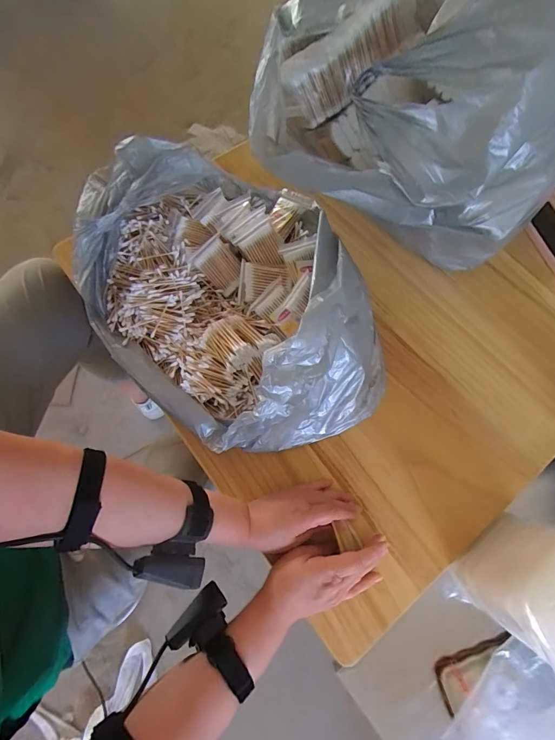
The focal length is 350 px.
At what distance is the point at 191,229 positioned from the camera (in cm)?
57.1

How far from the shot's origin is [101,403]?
1073 millimetres

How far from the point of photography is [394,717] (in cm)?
45.6

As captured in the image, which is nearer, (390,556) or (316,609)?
(316,609)

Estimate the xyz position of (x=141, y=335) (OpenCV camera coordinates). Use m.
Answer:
(-0.207, -0.053, 0.534)

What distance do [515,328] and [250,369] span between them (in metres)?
0.461

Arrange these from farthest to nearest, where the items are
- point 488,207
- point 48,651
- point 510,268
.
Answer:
point 510,268
point 488,207
point 48,651

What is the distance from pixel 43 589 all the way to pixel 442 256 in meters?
0.724

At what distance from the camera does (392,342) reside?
550 mm

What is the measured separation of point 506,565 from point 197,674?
1.138 ft

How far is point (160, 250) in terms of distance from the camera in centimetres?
58.0

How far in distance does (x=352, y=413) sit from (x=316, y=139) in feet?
1.517

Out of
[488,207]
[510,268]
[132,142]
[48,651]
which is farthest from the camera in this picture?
[510,268]

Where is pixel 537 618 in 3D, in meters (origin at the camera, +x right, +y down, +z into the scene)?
(0.239, 0.227, 0.320)

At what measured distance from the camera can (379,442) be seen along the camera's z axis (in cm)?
52.0

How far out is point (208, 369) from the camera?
49.6 cm

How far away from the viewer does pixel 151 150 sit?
0.548 m

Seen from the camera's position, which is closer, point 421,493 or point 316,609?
point 316,609

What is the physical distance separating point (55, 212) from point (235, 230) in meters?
1.202

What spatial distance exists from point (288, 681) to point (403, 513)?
623mm

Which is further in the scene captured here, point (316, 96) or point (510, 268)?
point (510, 268)

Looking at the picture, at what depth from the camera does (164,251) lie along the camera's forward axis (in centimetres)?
57.6

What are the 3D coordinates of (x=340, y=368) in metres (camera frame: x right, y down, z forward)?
(0.081, -0.002, 0.452)
